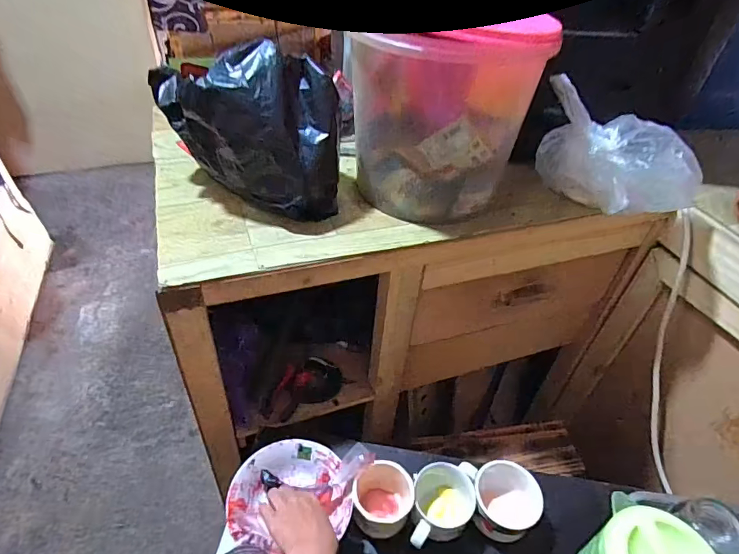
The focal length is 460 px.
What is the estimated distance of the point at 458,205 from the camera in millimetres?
617

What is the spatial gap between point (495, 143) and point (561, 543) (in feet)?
1.788

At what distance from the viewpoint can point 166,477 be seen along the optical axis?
1.301 metres

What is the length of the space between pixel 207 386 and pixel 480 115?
50.3cm

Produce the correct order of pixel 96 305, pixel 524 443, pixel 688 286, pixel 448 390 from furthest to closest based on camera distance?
1. pixel 96 305
2. pixel 448 390
3. pixel 524 443
4. pixel 688 286

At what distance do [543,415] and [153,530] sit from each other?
41.39 inches

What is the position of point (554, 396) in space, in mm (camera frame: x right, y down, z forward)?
(431, 278, 1057)

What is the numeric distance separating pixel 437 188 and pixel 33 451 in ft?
4.786

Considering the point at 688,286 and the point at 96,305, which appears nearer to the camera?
the point at 688,286

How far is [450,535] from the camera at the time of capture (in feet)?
1.863

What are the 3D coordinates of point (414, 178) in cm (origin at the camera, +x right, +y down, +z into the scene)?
(5.8, -12.8, 58.9)

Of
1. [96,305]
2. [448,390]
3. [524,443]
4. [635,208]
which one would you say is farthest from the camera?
[96,305]

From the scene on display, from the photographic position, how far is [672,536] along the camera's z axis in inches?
17.21

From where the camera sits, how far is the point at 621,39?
2.109ft

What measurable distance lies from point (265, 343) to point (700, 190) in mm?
764

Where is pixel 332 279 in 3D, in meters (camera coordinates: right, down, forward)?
(-0.047, 0.003, 0.588)

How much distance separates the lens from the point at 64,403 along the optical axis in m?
1.465

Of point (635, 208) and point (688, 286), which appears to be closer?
point (635, 208)

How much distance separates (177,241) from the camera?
56.4 cm

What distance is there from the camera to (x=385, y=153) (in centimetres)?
58.4

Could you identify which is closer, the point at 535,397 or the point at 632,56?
the point at 632,56

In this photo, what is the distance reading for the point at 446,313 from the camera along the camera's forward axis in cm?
73.4

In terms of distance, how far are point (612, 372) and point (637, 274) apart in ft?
0.746
